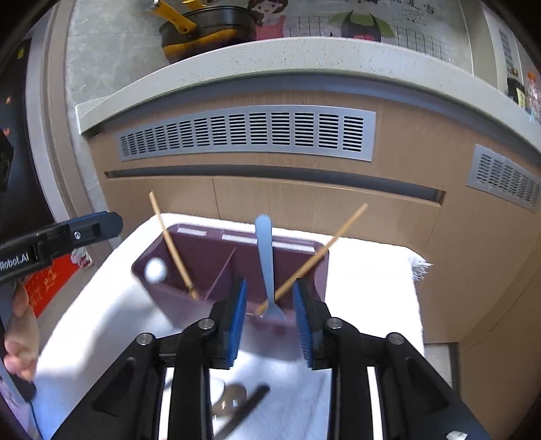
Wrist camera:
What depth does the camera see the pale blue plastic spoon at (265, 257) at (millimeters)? The depth is 184 millimeters.
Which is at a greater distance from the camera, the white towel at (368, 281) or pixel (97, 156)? I think pixel (97, 156).
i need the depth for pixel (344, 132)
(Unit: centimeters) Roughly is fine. Roughly 28 centimeters.
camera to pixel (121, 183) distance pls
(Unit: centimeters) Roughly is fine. 50 centimeters or so.
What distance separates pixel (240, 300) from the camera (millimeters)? Looks like 100 millimeters.
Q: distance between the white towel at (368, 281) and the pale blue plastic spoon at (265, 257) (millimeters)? My estimate is 190 millimeters.
